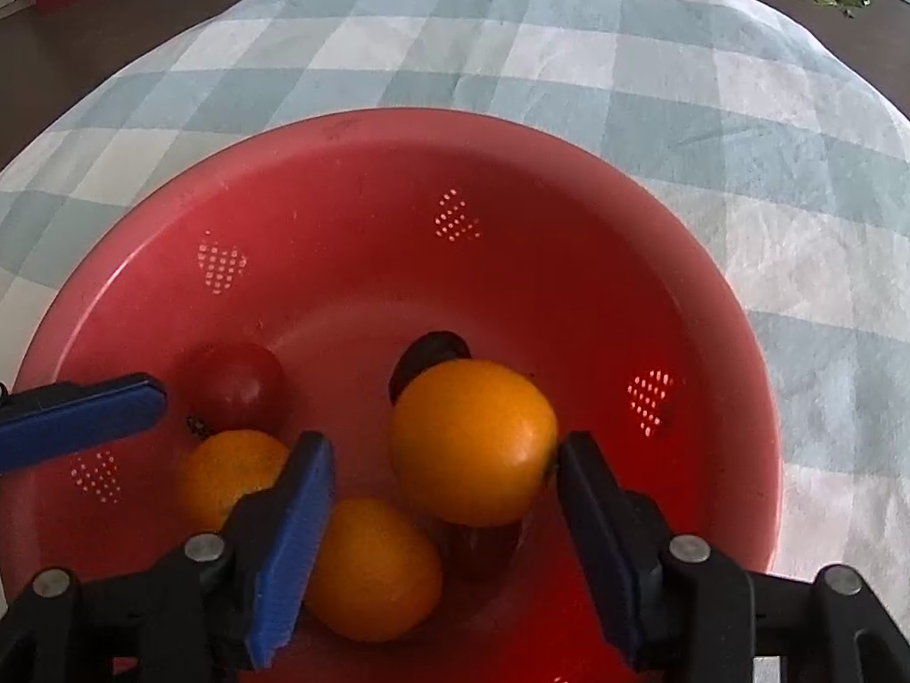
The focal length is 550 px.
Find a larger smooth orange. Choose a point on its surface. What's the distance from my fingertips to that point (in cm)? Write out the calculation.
Where the fingertips would meet: at (448, 456), depth ≈ 12.9 cm
Larger smooth orange: at (473, 453), depth ≈ 10.6 cm
Ahead = object depth - fingertip depth = 10.6 - 12.9 = -2.3 cm
Right of the fingertips ≈ 0.5 cm
Down from the fingertips ≈ -0.7 cm
Total distance = √(ahead² + right² + down²) = √((-2.3)² + 0.5² + (-0.7)²) = 2.5 cm
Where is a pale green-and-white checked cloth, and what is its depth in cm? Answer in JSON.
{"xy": [842, 185], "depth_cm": 18.9}
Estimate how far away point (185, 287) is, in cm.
16.2
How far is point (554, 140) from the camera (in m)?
0.143
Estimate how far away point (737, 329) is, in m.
0.107
